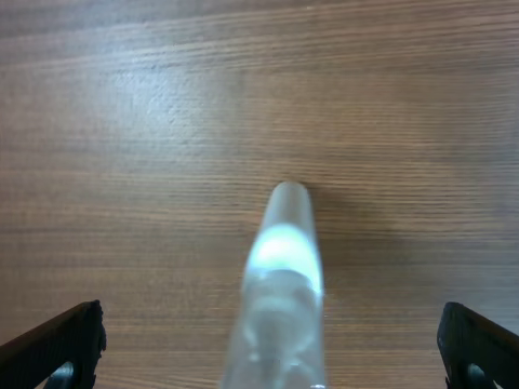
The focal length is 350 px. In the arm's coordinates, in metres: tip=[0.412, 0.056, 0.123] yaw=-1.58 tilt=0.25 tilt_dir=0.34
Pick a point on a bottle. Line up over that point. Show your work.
Bottle: pixel (276, 341)
Where the gripper would land: (276, 281)
Offset right in the image ≈ 0.002 m
Offset up in the image ≈ -0.010 m
Image right, in the arm's axes = (cos(yaw), sin(yaw)) = (cos(-1.58), sin(-1.58)) = (-0.009, -1.000)
Image up, in the arm's axes = (-sin(yaw), cos(yaw)) = (1.000, -0.009)
Move = offset right × image right + offset up × image up = 0.002 × (-0.009, -1.000) + (-0.010) × (1.000, -0.009) = (-0.010, -0.002) m
Goal = tip + move = (0.412, 0.056) + (-0.010, -0.002) = (0.402, 0.054) m
Length of the move = √((-0.010)² + (-0.002)²) = 0.010 m
Lined up before moving (within 0.02 m)? 0.010 < 0.02, so yes
